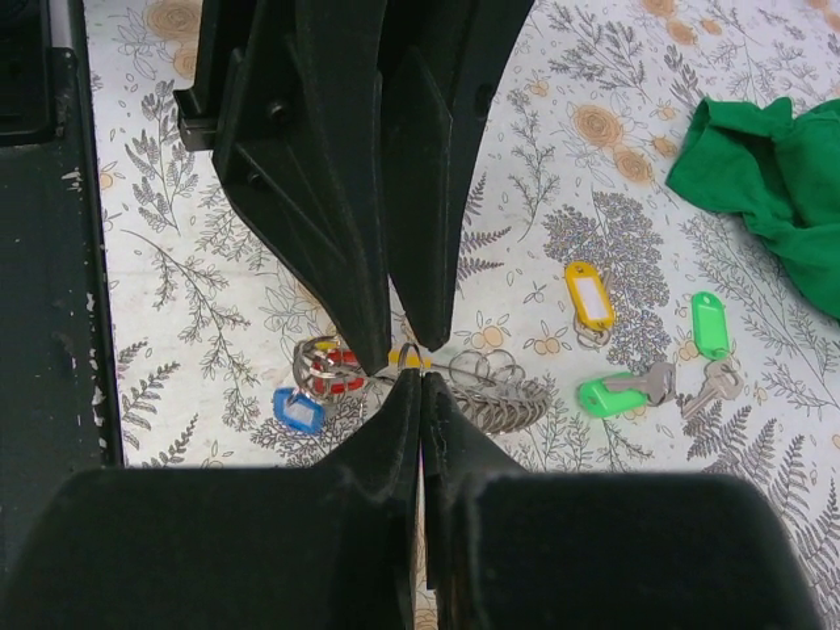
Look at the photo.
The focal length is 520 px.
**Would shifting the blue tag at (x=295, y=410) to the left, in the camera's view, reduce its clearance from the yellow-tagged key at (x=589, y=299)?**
no

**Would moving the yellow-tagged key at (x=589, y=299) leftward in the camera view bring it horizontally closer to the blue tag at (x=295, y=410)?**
yes

